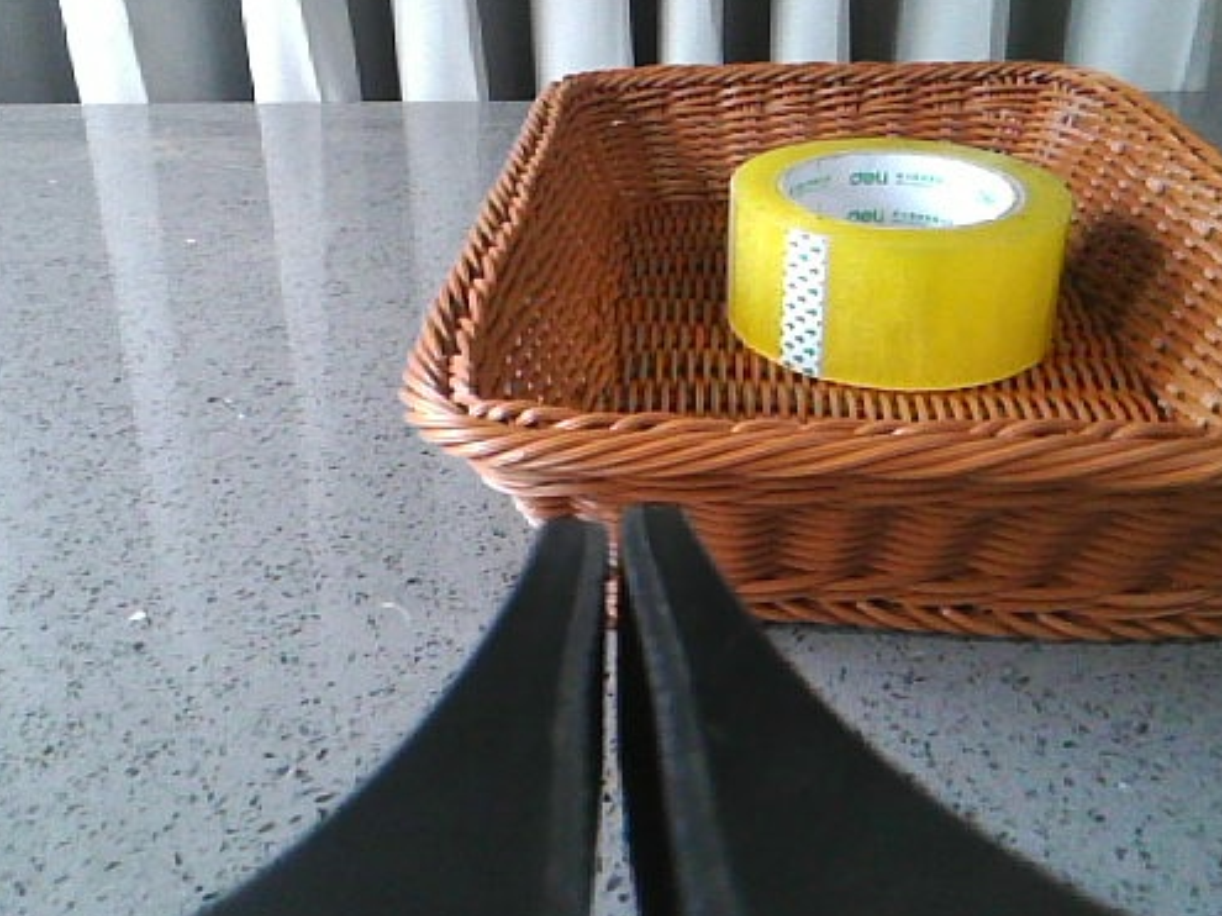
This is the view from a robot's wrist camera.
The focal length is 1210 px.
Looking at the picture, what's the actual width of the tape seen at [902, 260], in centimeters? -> The tape seen at [902, 260] is approximately 10.7 centimeters in width.
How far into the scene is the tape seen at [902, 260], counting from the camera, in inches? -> Measured from the camera, the tape seen at [902, 260] is 14.3 inches away.
